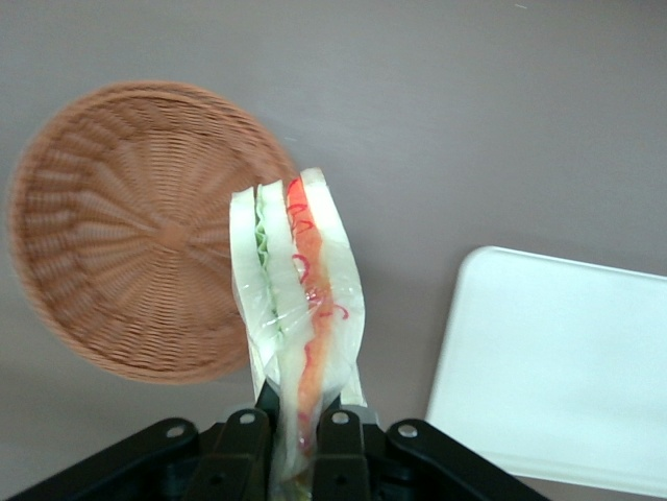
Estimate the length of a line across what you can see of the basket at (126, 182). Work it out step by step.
Physical span: about 28.7 cm
Edge pixels: (104, 368), (178, 83)
Span in the image = sqrt((178 - 104)^2 + (368 - 83)^2) = 294 px
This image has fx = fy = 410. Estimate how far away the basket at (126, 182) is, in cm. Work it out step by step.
Distance from the camera = focal length * physical span / span in the image = 410 * 28.7 / 294 = 40.0 cm
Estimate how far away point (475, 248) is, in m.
0.45
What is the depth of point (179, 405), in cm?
46.9
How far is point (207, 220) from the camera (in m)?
0.42
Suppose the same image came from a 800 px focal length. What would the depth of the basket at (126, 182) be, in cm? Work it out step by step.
Distance from the camera = focal length * physical span / span in the image = 800 * 28.7 / 294 = 78.1 cm
